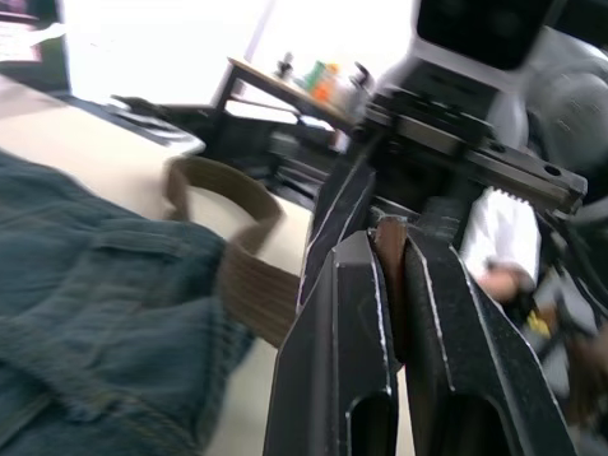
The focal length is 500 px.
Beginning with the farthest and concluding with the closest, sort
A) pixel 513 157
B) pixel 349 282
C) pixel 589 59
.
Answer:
pixel 589 59 → pixel 513 157 → pixel 349 282

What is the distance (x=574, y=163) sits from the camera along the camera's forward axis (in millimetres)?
261

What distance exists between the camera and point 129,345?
0.755 feet

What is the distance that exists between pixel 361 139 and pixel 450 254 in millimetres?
94

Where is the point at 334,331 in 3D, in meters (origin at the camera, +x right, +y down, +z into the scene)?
(0.004, 0.013, 0.066)

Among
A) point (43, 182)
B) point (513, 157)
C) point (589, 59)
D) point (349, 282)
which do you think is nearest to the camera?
point (349, 282)

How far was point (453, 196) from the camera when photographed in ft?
0.527

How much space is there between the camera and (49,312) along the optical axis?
0.835ft

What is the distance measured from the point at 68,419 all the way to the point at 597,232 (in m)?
0.279

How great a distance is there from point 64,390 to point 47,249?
0.488 feet

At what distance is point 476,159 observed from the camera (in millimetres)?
156

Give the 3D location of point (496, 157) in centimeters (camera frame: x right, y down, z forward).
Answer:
(6.1, -2.3, 15.5)

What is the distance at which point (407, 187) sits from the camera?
0.542 ft

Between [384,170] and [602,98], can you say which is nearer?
[384,170]

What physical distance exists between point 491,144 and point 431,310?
108mm

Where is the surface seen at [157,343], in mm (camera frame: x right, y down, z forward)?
(-67, 52, 236)

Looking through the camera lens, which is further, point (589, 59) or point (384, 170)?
point (589, 59)

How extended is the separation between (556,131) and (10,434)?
26.7cm

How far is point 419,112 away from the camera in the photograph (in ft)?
0.530

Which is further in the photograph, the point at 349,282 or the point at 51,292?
the point at 51,292

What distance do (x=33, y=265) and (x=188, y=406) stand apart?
0.458 feet

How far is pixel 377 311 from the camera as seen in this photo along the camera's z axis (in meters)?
0.068

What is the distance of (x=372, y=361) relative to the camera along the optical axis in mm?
62
